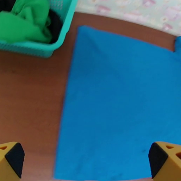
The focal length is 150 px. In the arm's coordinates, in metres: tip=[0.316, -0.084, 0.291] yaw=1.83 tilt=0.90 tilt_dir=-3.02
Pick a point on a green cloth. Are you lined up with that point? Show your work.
Green cloth: at (25, 19)
Where the gripper would land if lowered straight down: (68, 142)
Error right in the image ≈ -0.129 m
Error up in the image ≈ 0.262 m
Image right, in the arm's axes = (cos(yaw), sin(yaw)) = (cos(1.83), sin(1.83)) = (-0.256, 0.967)
Image up, in the arm's axes = (-sin(yaw), cos(yaw)) = (-0.967, -0.256)
Move = error right * image right + error up * image up = -0.129 * (-0.256, 0.967) + 0.262 * (-0.967, -0.256) = (-0.220, -0.192) m
Goal = tip + move = (0.316, -0.084) + (-0.220, -0.192) = (0.096, -0.276) m
Distance to move = sqrt((-0.220)^2 + (-0.192)^2) = 0.292 m
Lined up (within 0.02 m)? 0.292 >= 0.02, so no
